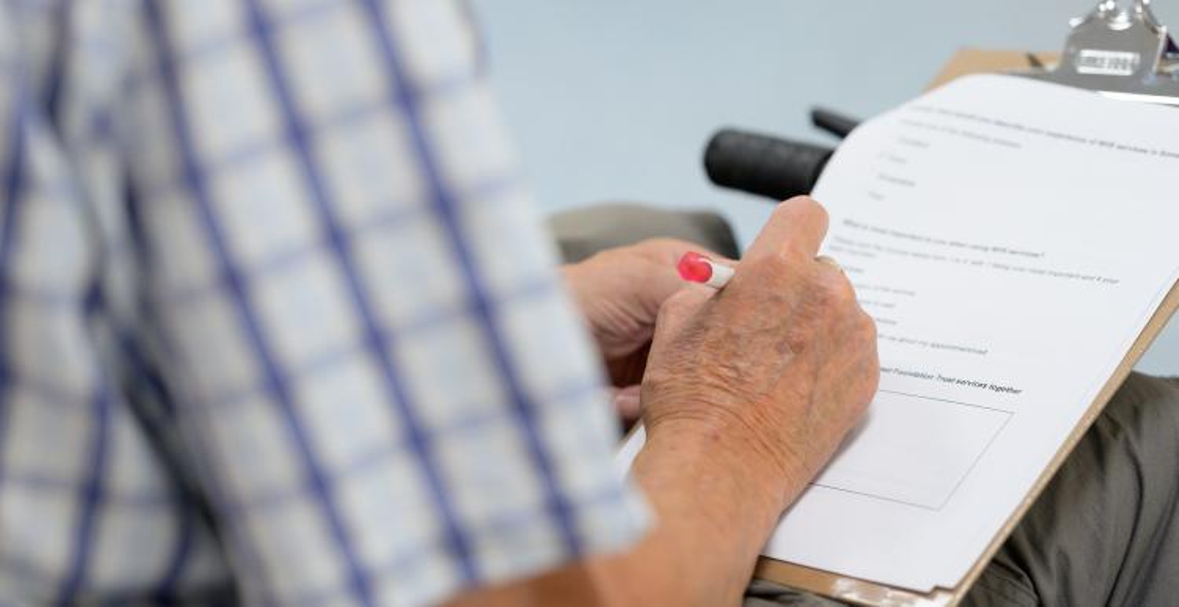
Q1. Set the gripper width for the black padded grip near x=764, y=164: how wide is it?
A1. 0.04 meters.

